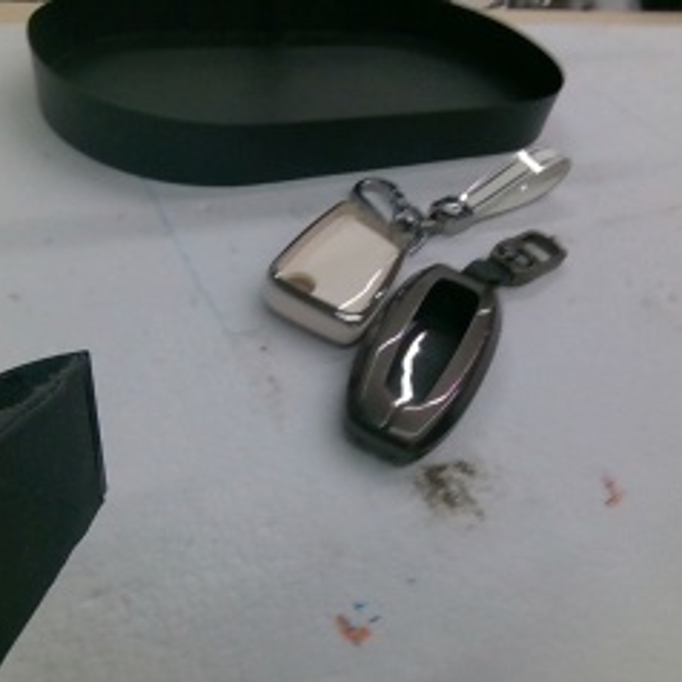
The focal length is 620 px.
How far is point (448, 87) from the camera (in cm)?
38.8
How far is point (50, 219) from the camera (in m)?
0.240
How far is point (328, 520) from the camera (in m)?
0.175
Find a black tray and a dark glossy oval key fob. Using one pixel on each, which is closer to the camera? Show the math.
Black tray: at (207, 93), depth ≈ 32.6 cm
Dark glossy oval key fob: at (425, 351), depth ≈ 20.7 cm
Compare the depths: 20.7 < 32.6
Answer: dark glossy oval key fob
